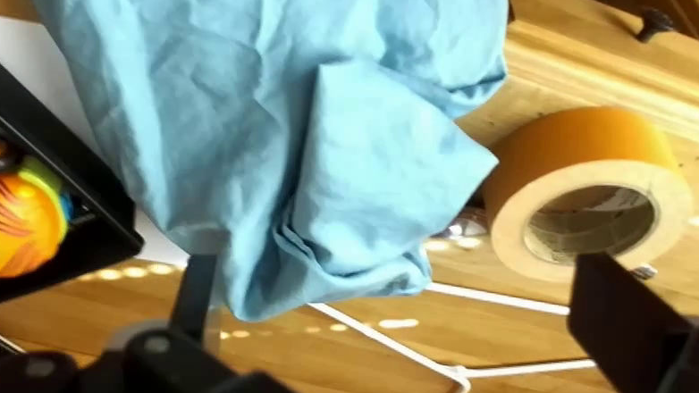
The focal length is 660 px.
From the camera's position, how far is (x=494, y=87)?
1.277ft

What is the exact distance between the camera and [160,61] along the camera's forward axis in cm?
33.2

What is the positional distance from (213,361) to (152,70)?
260mm

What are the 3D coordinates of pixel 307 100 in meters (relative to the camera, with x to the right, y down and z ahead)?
(-0.022, -0.050, 0.339)

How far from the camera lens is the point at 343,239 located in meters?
0.374

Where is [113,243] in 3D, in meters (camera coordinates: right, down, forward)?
(-0.165, 0.033, 0.443)

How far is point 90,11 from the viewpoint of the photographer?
1.011 ft

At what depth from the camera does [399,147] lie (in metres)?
0.354

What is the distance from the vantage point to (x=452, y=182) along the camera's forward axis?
0.378m

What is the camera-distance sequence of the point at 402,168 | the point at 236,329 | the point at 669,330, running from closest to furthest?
1. the point at 669,330
2. the point at 402,168
3. the point at 236,329

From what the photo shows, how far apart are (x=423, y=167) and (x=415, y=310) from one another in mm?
249

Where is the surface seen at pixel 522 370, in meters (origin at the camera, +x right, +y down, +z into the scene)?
(0.164, 0.168, 0.654)

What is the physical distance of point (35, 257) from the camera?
0.415 meters

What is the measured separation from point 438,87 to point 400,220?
0.077 metres

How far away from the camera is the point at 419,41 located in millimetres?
367

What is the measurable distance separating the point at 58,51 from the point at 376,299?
328 millimetres

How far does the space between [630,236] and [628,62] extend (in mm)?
113

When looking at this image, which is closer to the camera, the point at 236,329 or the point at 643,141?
the point at 643,141

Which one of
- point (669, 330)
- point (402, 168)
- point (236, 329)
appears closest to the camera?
point (669, 330)

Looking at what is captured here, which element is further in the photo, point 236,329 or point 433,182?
point 236,329

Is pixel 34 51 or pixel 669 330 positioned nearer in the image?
pixel 669 330

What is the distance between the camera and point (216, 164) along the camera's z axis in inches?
14.24

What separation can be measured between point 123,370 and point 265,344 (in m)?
0.531
